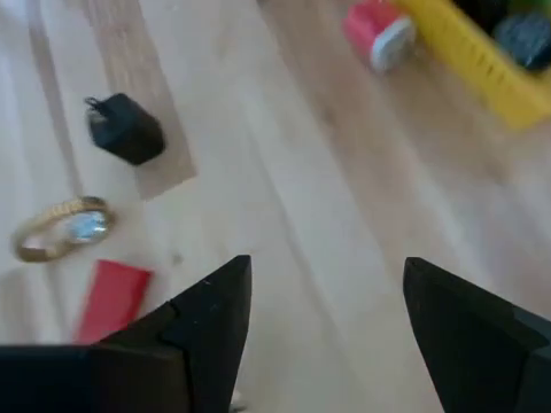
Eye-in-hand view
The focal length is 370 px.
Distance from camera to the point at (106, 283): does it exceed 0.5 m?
No.
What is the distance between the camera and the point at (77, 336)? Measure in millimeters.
238 mm.
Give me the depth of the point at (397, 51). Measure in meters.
0.229 m.
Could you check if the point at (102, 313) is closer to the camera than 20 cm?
No.
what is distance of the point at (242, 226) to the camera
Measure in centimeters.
24.3 cm.
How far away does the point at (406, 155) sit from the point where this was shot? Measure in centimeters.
22.3 cm.
